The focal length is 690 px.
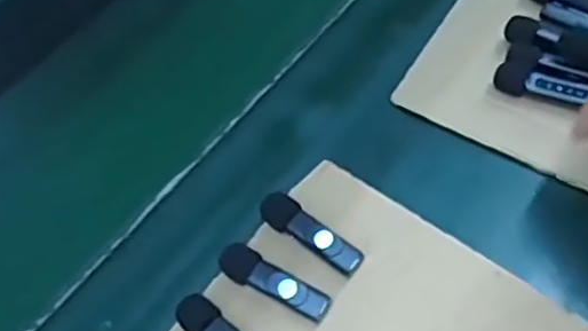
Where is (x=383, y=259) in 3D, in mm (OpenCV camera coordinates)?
(50, 52, 376)

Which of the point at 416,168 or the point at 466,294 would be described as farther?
the point at 416,168

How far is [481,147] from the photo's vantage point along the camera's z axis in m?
0.41

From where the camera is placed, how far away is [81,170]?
43.6 centimetres

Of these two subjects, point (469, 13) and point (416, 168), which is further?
point (469, 13)

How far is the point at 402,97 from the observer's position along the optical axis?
0.43 metres

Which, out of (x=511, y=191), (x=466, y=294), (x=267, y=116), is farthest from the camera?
(x=267, y=116)

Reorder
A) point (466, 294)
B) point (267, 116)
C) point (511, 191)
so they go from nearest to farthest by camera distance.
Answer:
point (466, 294) → point (511, 191) → point (267, 116)

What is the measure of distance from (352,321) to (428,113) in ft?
0.46

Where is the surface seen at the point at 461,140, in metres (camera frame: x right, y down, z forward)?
(0.103, -0.015, 0.415)

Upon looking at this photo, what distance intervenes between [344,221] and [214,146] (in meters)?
0.11

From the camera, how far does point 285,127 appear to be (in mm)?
437

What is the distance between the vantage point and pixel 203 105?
0.47 m

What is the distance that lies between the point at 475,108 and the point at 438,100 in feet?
0.08

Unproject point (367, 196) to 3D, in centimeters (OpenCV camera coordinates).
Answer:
(4.3, 1.8, 39.7)

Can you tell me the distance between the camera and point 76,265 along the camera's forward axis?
1.346 ft

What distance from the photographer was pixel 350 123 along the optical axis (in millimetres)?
432

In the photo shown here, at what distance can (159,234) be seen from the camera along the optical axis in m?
0.42

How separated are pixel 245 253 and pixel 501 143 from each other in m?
0.17

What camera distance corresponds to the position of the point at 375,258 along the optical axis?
1.238ft

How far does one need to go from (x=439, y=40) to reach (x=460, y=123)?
0.07m

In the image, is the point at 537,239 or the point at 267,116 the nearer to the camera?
the point at 537,239
